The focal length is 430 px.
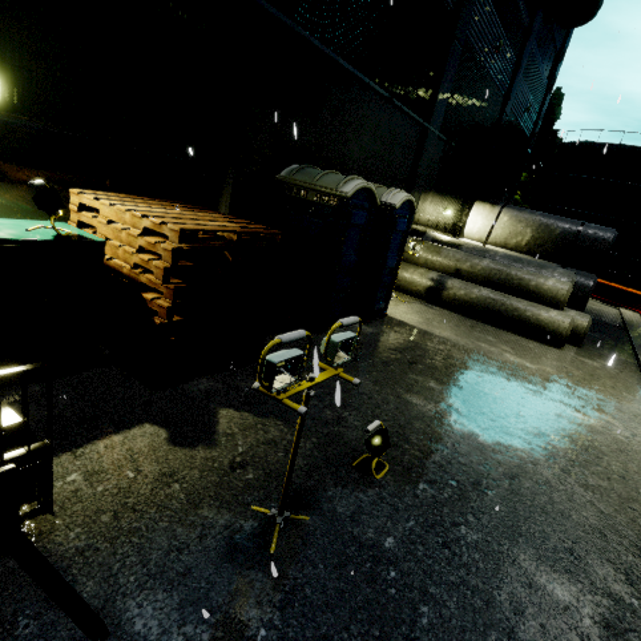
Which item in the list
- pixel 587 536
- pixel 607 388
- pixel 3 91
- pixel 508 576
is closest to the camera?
pixel 508 576

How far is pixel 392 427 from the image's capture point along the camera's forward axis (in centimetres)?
553

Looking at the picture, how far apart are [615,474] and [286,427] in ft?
15.2

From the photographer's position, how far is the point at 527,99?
22659mm

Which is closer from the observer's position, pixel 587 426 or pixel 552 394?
pixel 587 426

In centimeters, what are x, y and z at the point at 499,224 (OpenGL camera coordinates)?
(749, 394, -1755)

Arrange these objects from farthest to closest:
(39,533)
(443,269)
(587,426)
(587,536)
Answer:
(443,269)
(587,426)
(587,536)
(39,533)

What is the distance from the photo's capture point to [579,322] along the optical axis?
12.3 metres

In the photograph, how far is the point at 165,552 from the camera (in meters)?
3.11

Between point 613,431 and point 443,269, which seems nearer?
point 613,431

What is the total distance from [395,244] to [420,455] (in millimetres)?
6089

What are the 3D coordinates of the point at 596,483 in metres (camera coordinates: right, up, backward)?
(3.63, -2.15, -5.20)

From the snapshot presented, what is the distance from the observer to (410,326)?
10486 mm

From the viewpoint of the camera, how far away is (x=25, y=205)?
5.75 meters

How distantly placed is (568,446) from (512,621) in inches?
149

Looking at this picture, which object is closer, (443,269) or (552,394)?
(552,394)

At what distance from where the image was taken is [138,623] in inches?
102

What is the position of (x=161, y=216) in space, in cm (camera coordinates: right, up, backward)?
(-185, 120, -527)

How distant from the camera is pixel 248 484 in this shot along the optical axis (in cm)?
396

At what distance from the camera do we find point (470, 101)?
1628cm

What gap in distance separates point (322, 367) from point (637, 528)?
4.21 m

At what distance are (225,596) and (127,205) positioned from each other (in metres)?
4.55

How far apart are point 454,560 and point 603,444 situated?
4.35m
